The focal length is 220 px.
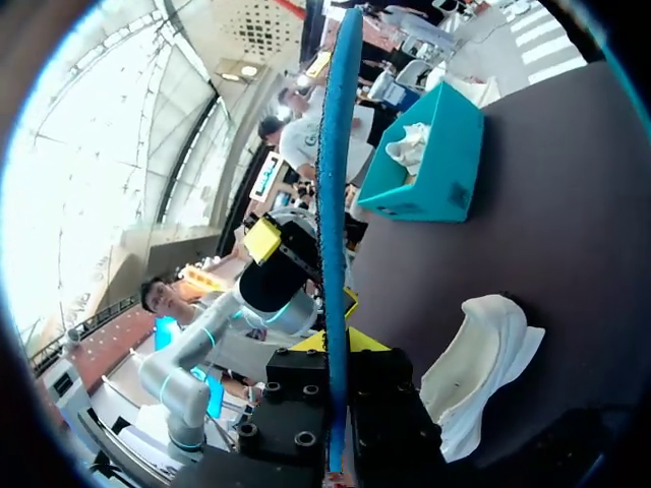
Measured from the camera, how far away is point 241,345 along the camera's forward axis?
2.791 ft

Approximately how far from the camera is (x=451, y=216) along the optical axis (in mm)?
388

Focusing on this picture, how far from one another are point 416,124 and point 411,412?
607 mm

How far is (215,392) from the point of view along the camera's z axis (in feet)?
4.072

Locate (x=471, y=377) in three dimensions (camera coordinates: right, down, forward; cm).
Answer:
(17.2, 16.7, 20.5)

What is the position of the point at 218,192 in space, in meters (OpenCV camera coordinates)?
(-4.070, -1.918, 6.127)

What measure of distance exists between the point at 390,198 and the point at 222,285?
5.242 meters

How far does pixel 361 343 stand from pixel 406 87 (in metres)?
3.172

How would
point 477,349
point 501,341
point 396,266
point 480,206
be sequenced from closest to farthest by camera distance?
point 501,341
point 477,349
point 480,206
point 396,266

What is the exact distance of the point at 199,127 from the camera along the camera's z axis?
14.651 feet

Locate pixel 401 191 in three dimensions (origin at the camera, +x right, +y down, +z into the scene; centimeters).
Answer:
(11.6, -11.2, 38.7)

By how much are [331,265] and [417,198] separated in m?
0.366

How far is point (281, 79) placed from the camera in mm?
5025

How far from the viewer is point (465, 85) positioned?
0.870 metres

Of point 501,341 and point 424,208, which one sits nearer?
point 501,341

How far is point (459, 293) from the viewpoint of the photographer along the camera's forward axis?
0.332 m

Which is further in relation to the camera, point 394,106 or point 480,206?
point 394,106

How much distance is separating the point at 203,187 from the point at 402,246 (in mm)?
6955

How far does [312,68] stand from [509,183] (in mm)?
6461

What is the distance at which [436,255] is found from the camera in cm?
43.2

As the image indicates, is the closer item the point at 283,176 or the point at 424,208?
the point at 424,208

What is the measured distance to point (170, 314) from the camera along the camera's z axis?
767mm

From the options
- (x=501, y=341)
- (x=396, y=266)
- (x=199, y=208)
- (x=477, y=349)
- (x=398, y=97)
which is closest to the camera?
(x=501, y=341)
